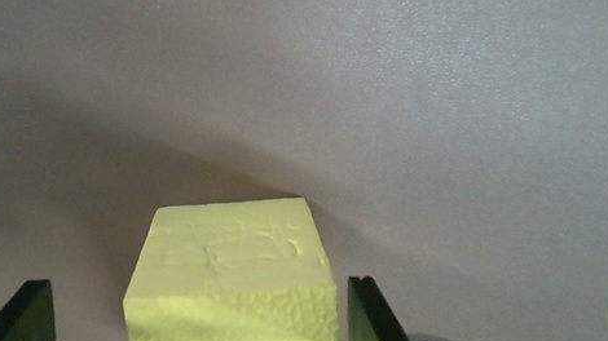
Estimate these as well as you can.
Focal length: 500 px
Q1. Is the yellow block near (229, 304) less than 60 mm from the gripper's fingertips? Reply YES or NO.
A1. YES

